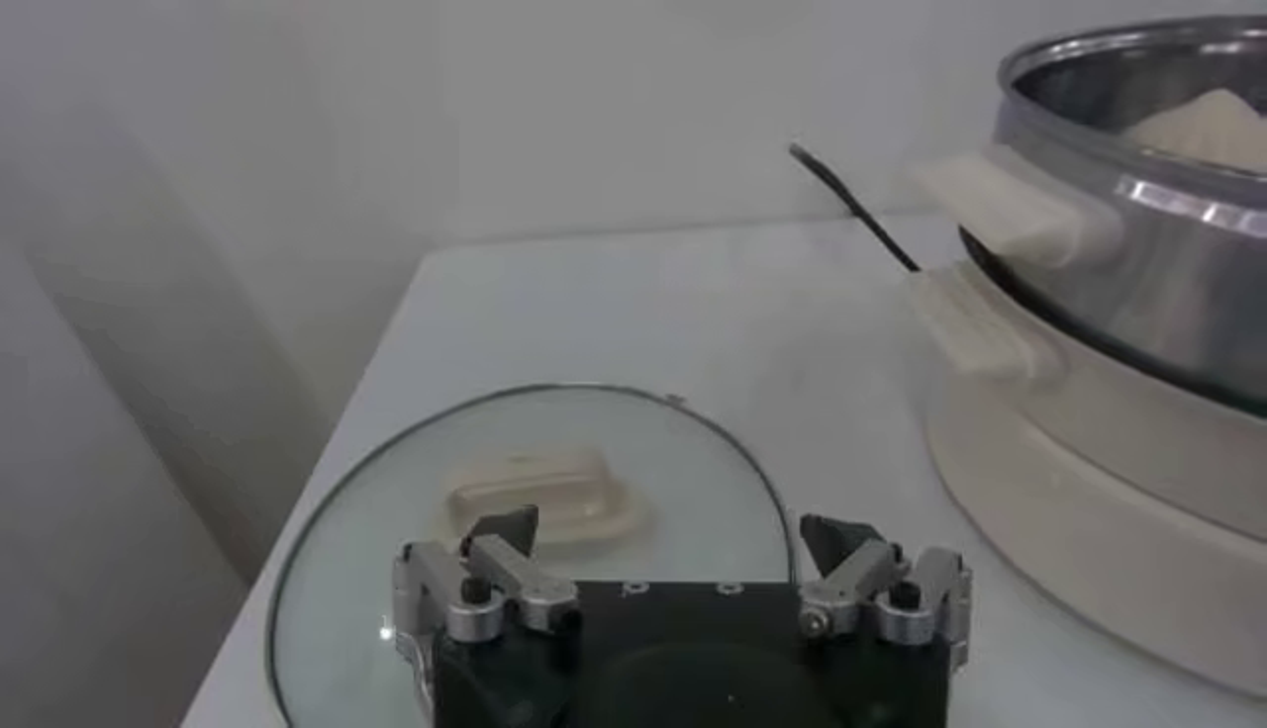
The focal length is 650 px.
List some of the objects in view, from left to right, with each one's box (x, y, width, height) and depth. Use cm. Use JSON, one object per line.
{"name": "glass pot lid", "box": [265, 386, 529, 342], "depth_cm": 38.0}
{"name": "white electric cooker", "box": [911, 16, 356, 680], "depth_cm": 26.9}
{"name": "stainless steel steamer pot", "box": [964, 16, 303, 399], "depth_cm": 22.7}
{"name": "beige food item", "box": [1124, 89, 143, 85], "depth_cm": 31.8}

